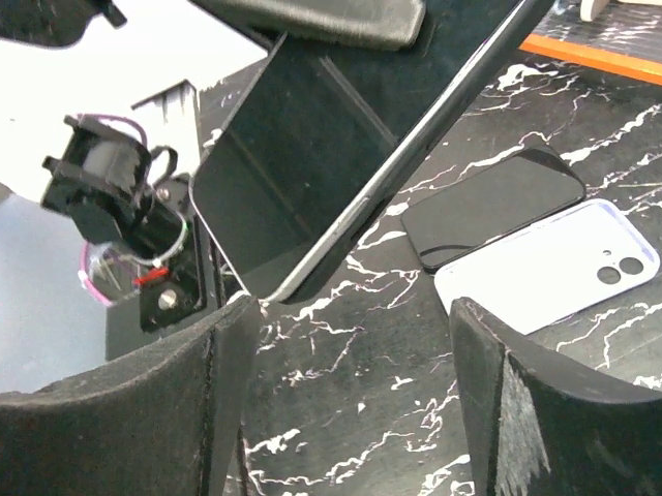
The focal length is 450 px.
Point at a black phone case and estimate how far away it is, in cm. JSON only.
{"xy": [541, 155], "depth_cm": 39.3}
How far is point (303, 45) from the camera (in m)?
0.156
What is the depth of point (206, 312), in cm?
42.2
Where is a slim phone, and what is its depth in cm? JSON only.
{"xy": [529, 186], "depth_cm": 37.9}
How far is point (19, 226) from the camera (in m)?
0.599
